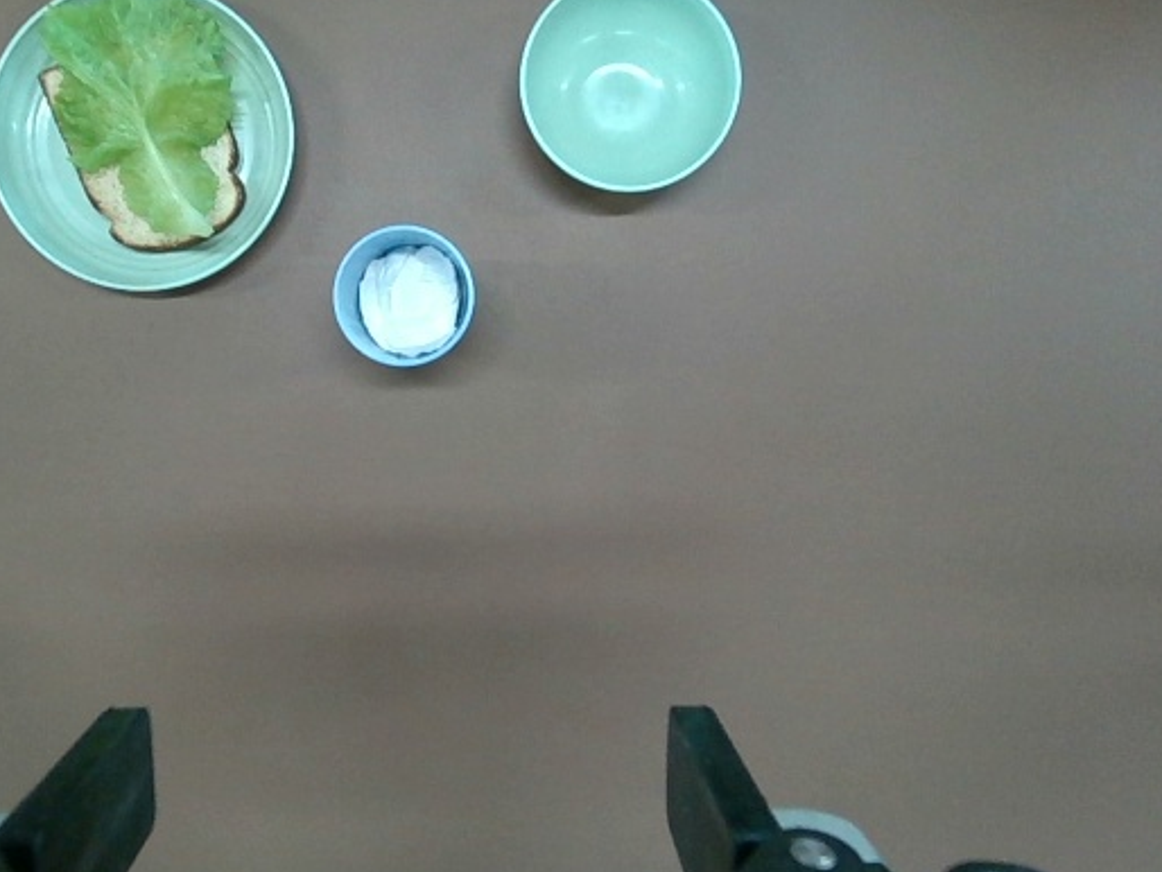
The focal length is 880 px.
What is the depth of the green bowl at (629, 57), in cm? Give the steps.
Actual size ≈ 13.4 cm
Edges: (521, 80), (740, 80)
Size in pixels = 740 - 521 = 219 px
Depth = focal length * actual size / size in pixels = 880 * 13.4 / 219 = 53.8 cm
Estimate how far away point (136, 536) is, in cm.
60.3
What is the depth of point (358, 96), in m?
0.58
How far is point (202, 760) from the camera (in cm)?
61.5
